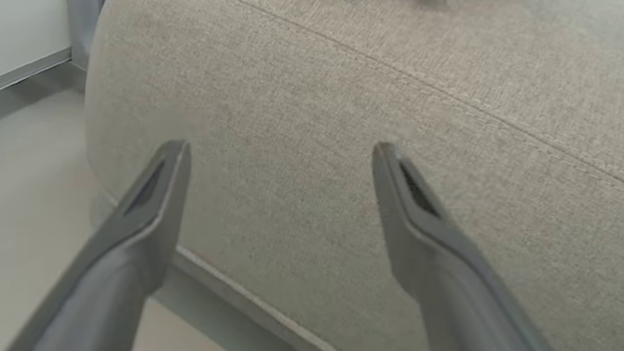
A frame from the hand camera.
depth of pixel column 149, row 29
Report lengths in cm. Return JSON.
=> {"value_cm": 29.0}
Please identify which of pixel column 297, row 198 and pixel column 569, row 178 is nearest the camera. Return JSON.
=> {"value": "pixel column 569, row 178"}
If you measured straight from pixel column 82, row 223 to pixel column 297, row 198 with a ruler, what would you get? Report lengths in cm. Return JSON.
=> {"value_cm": 32.3}
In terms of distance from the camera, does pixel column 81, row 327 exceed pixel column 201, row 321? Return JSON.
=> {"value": false}
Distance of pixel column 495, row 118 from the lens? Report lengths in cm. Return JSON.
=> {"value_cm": 24.7}
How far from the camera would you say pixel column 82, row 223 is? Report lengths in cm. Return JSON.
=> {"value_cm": 49.2}
